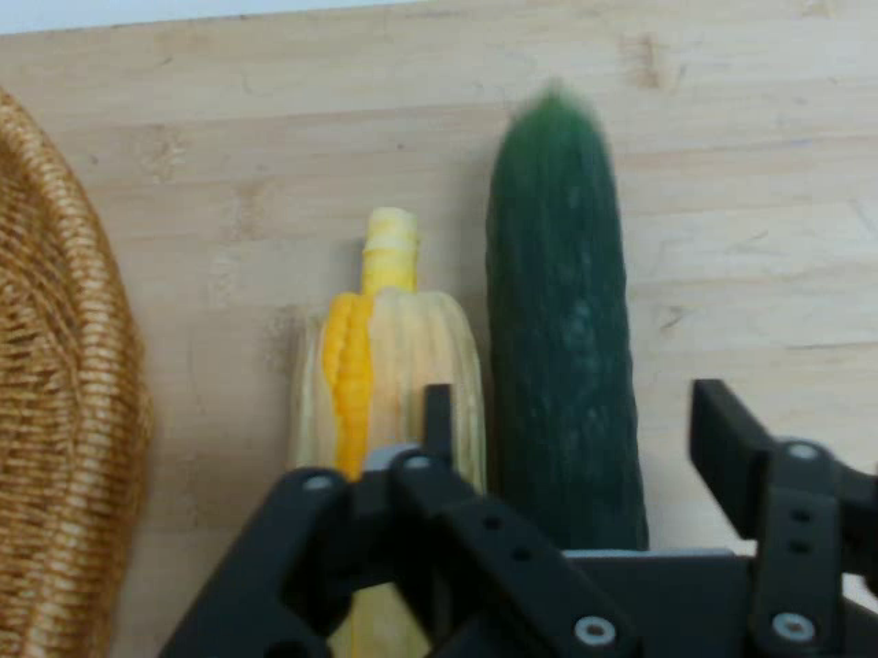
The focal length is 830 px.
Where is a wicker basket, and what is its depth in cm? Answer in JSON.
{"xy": [50, 476], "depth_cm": 25.7}
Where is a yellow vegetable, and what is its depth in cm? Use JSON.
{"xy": [391, 339], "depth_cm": 22.0}
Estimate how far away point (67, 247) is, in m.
0.201
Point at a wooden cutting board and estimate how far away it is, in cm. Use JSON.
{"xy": [236, 147], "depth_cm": 29.7}
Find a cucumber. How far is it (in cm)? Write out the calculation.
Pixel: (565, 410)
Edges: (490, 329), (626, 317)
Span in pixels = sqrt((626 - 490)^2 + (329 - 317)^2) = 137 px
True span: about 3.6 cm
Distance = focal length * true span / span in pixels = 830 * 3.6 / 137 = 21.8 cm
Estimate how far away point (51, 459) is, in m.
0.258
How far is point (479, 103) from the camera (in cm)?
29.6
